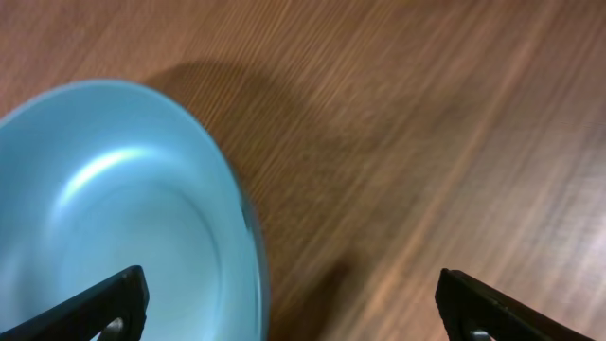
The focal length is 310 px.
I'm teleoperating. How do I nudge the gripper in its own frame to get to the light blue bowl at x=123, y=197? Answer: Left by 11.1 centimeters; down by 2.4 centimeters; forward by 9.3 centimeters.
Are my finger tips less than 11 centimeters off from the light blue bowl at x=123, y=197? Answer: No.
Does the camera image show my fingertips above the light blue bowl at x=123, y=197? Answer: No.
